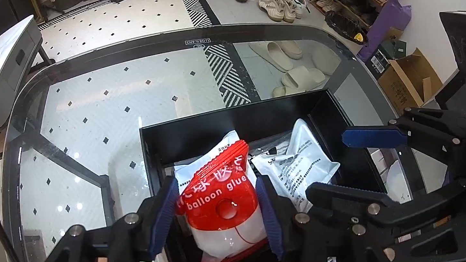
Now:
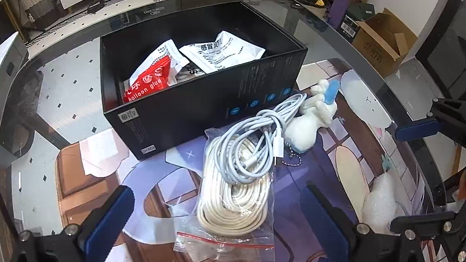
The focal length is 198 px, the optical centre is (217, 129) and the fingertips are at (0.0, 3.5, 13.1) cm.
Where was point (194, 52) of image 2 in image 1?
[265, 162]
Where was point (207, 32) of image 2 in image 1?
[276, 118]
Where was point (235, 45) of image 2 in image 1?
[311, 155]
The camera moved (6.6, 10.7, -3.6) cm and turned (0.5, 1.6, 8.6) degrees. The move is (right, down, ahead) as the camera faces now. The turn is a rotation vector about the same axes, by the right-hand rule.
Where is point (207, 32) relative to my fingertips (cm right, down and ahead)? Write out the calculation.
In image 1: (276, 118)
Lens distortion: too large to triangulate
Depth: about 22.5 cm
Right of the camera: about -1.3 cm
Down from the camera: about -11.9 cm
Offset = (right, down, depth) - fingertips = (-1.3, -11.9, 22.5) - (0.0, 3.5, 13.1) = (-1.3, -15.4, 9.4) cm
Between the fingers? no
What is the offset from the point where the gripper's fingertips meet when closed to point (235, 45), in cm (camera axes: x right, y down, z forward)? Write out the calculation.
In image 1: (311, 155)
Lens distortion: small
With the camera's turn undone = (311, 155) rotated by (-0.5, -1.6, -8.6) degrees = (307, 143)
Parallax in y = 143 - 45 = 98 px
Pixels from centre = 143 - 129 = 14 px
Depth = (focal length * move down - pixels from centre * move ahead) / parallax = (198 * 10.7 - 14 * (-3.6)) / 98 = (2118.6 - (-50.4)) / 98 = 2169 / 98 = 22.1 cm
Right of the camera: about 2.1 cm
Down from the camera: about -10.0 cm
Offset = (right, down, depth) - fingertips = (2.1, -10.0, 22.1) - (0.0, 3.5, 13.1) = (2.1, -13.5, 9.0) cm
Between the fingers? no
